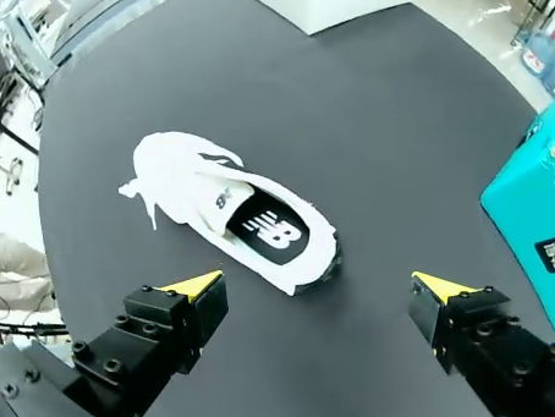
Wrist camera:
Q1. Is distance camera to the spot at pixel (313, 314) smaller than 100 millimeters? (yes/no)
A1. No.

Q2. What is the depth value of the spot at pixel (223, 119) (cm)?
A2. 36.0 centimeters.

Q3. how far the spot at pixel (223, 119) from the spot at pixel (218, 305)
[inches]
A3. 12.0 inches.

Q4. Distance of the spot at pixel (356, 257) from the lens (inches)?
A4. 11.2 inches.

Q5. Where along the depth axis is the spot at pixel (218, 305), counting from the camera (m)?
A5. 0.116 meters.

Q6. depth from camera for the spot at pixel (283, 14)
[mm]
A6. 406 millimeters.

